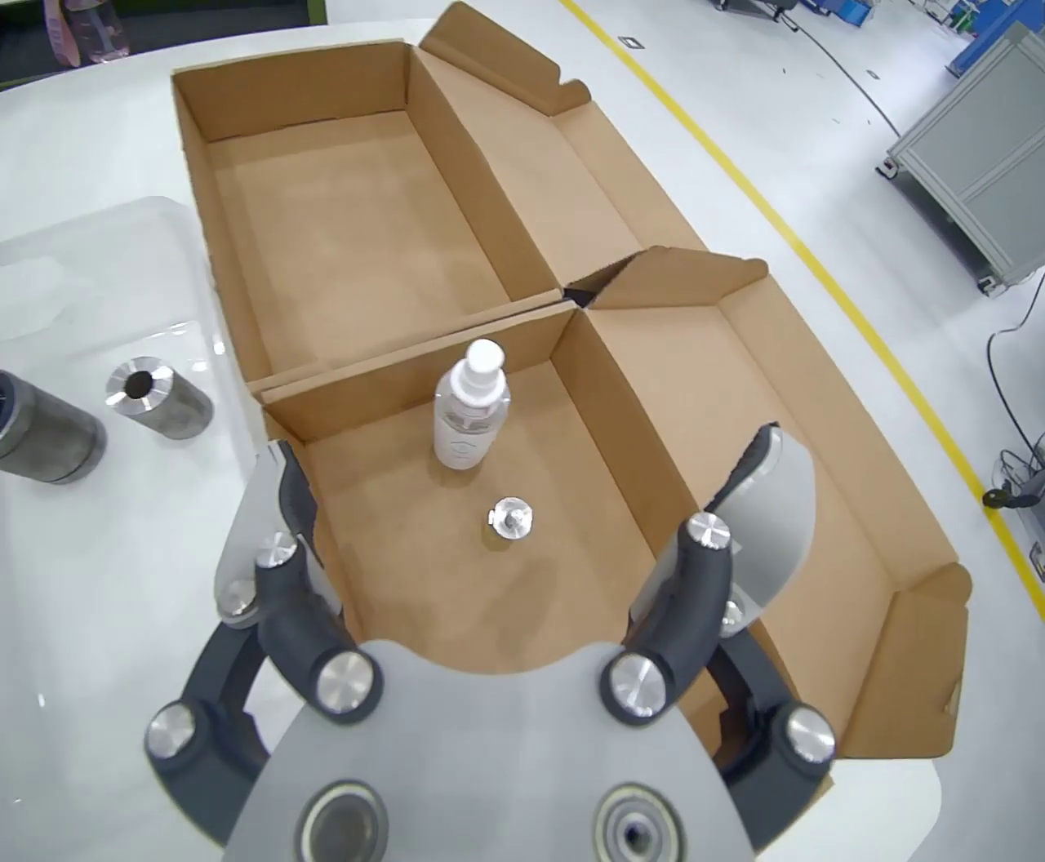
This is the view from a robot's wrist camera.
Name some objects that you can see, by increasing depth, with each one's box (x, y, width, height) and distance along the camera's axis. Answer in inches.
- small silver metal part: [609, 652, 57, 66]; 2.2 in
- small silver metal part: [316, 651, 58, 64]; 2.2 in
- small silver metal part: [146, 702, 49, 57]; 2.4 in
- small silver metal part: [785, 705, 51, 59]; 2.4 in
- small silver metal part: [217, 576, 39, 43]; 3.2 in
- small silver metal part: [687, 511, 44, 39]; 3.2 in
- clear plastic bottle: [434, 339, 76, 131]; 7.3 in
- metal cylinder: [106, 357, 108, 83]; 9.2 in
- small silver metal part: [487, 496, 46, 44]; 9.2 in
- open cardboard box: [260, 247, 711, 511]; 10.5 in
- open cardboard box: [173, 3, 531, 389]; 14.1 in

